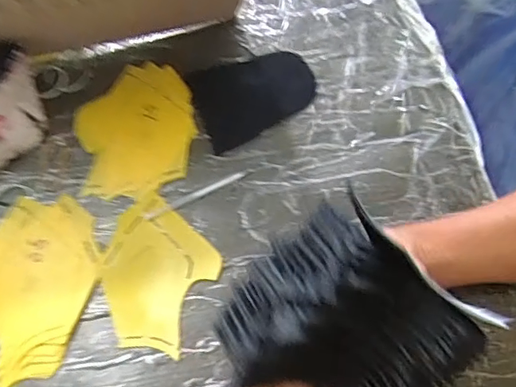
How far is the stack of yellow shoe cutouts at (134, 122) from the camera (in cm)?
51.0
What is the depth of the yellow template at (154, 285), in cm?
45.0
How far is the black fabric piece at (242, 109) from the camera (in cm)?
52.2
